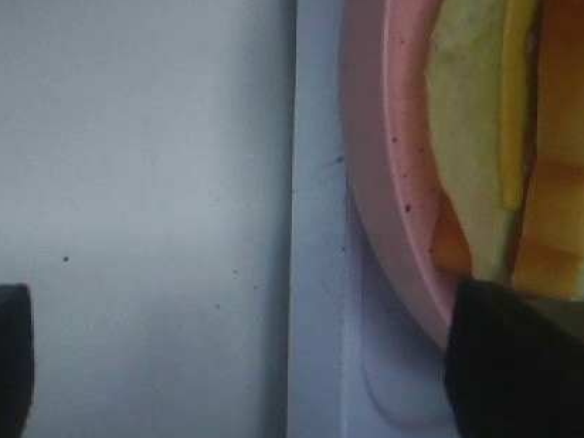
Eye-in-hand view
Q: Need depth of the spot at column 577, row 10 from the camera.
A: roughly 0.228 m
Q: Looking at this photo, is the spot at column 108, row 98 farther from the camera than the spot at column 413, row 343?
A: no
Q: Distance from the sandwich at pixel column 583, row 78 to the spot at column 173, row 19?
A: roughly 0.133 m
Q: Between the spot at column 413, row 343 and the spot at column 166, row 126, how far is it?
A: roughly 0.114 m
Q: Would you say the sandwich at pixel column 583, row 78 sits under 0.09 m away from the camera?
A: no
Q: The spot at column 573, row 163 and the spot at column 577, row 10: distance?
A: roughly 0.049 m
